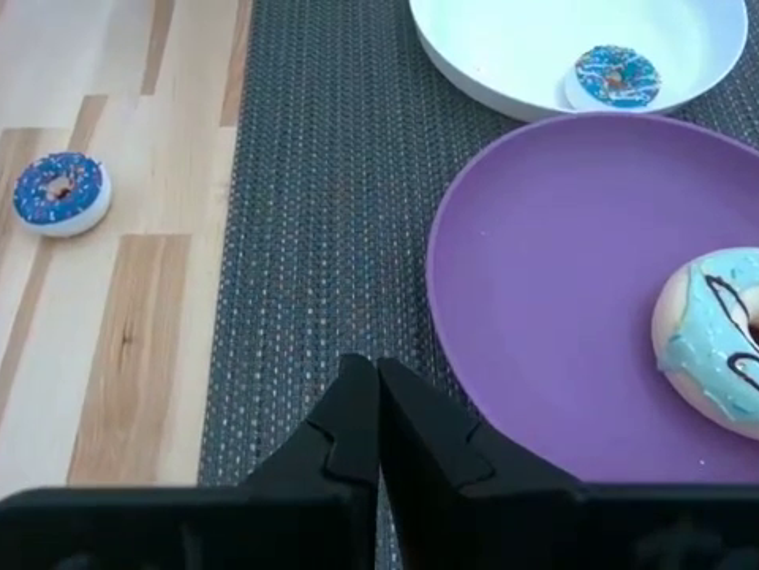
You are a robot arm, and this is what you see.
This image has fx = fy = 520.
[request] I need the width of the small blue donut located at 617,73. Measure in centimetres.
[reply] 4 cm
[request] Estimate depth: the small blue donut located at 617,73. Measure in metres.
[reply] 0.28 m
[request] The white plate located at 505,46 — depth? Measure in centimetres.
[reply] 32 cm
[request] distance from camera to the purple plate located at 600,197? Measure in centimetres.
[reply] 26 cm
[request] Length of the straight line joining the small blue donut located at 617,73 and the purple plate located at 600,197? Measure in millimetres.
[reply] 76 mm
